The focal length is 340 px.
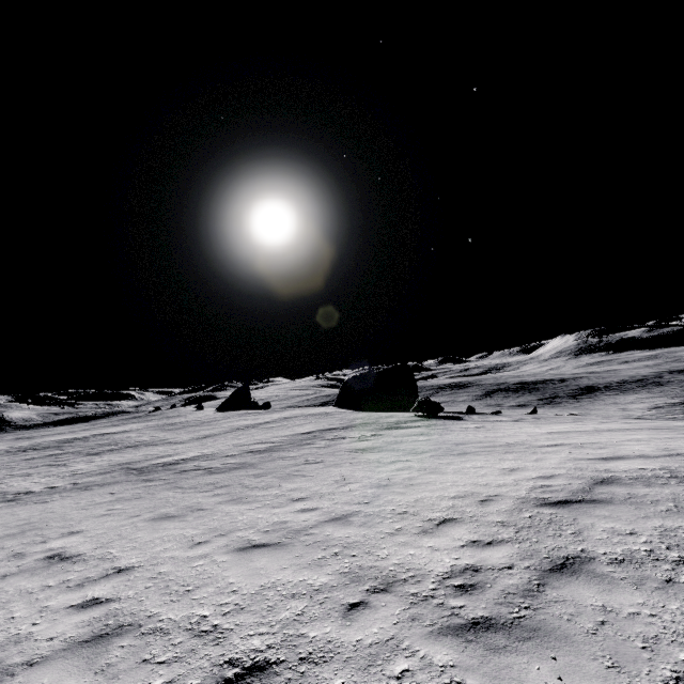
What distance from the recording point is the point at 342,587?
454 cm

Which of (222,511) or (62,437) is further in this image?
(62,437)

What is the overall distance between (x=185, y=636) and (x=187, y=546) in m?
3.13

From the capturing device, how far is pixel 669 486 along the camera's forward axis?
22.1ft

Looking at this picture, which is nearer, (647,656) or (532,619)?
(647,656)

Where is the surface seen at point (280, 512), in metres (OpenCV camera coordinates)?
(-1.45, 4.02, 8.07)

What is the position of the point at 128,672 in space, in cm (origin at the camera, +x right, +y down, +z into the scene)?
(-215, 334, 346)

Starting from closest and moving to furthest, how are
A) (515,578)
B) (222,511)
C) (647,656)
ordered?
(647,656) → (515,578) → (222,511)

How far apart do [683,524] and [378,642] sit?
16.8 ft

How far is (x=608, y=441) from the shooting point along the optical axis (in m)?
11.8

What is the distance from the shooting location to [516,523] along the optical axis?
5.86m

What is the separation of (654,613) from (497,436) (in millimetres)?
12609

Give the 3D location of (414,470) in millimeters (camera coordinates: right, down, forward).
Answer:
(2231, 3983, 10578)

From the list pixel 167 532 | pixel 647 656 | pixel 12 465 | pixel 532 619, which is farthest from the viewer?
pixel 12 465

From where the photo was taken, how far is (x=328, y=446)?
56.4 ft

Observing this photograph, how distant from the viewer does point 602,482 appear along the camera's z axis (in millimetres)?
7395

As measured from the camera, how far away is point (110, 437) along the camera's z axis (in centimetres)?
4234

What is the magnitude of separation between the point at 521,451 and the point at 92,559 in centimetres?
1203

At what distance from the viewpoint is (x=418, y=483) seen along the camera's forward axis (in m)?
9.04

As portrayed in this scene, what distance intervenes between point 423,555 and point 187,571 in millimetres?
3829

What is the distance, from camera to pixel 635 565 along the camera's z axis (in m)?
4.24

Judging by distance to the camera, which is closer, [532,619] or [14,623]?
[532,619]

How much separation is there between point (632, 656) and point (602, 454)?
866cm
